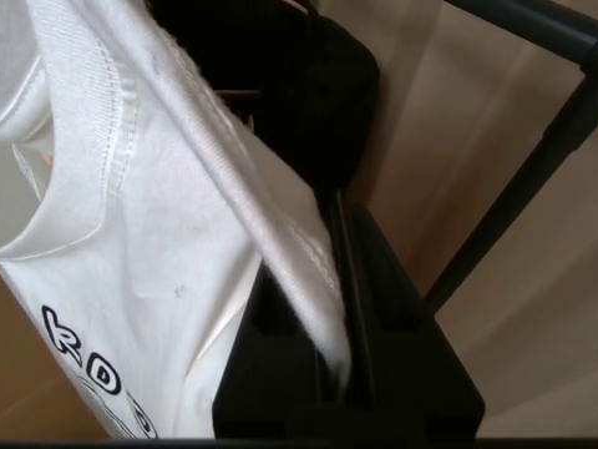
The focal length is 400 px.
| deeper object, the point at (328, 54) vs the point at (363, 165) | The point at (363, 165) |
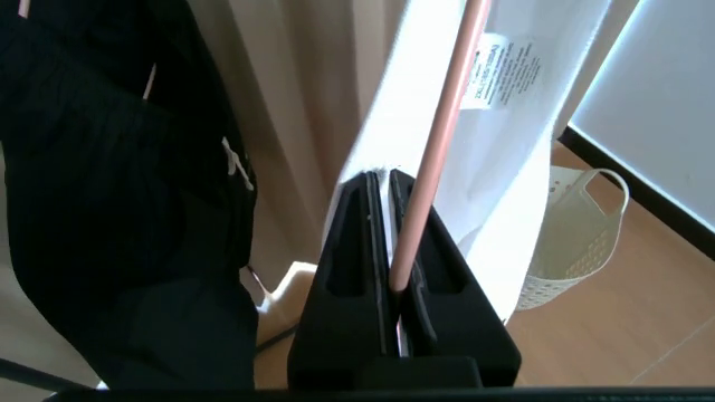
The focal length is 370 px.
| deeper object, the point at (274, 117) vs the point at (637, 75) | The point at (637, 75) |
